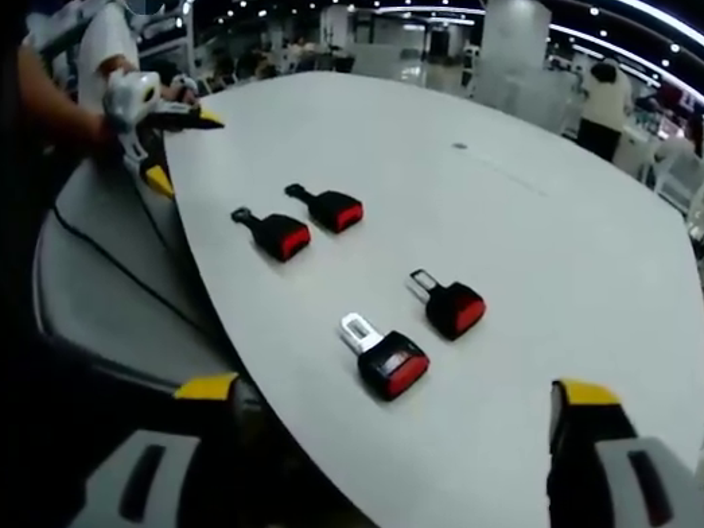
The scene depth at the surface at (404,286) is 31.5 centimetres.
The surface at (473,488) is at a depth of 16.1 centimetres.
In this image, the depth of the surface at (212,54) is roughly 354.0 centimetres.
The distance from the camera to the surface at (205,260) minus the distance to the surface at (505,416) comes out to 14.9 centimetres.
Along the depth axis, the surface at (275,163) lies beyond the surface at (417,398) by 31.9 centimetres.
